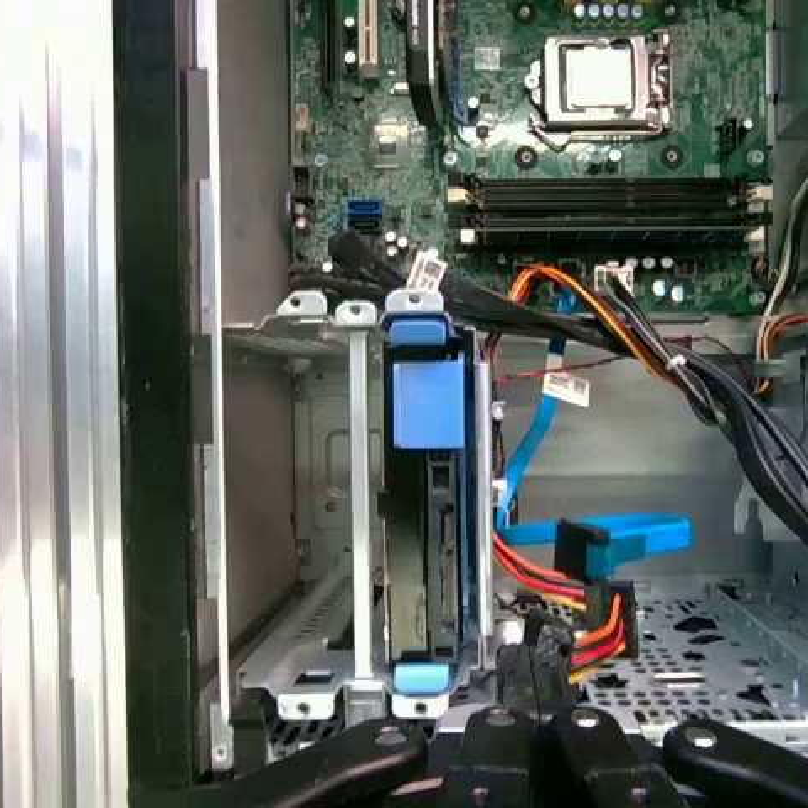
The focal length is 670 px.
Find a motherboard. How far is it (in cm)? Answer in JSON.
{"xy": [584, 138], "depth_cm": 33.8}
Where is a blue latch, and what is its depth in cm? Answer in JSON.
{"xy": [642, 537], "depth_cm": 18.0}
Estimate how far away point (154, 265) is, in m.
0.184
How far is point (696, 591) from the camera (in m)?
0.354
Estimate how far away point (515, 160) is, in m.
0.337
